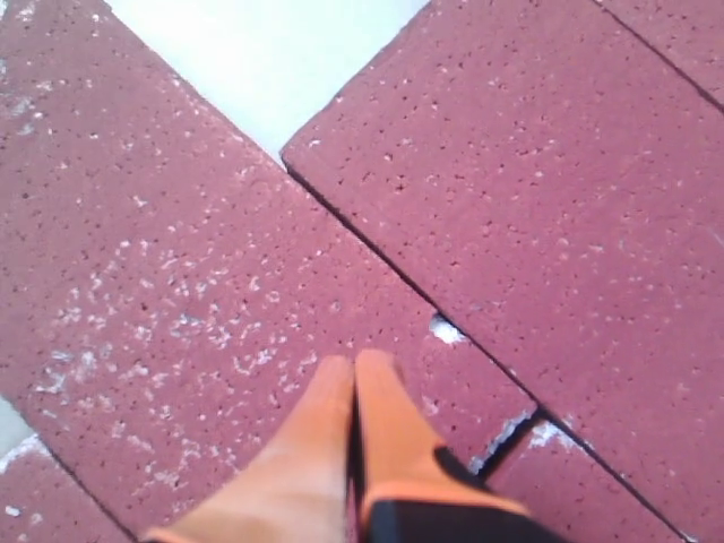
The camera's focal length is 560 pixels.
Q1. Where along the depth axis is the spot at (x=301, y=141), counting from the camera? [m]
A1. 0.20 m

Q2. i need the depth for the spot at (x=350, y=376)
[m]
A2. 0.10 m

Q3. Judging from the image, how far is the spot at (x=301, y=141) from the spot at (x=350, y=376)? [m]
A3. 0.11 m

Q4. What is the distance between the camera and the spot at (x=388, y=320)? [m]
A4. 0.19 m

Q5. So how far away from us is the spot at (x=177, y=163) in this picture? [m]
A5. 0.20 m

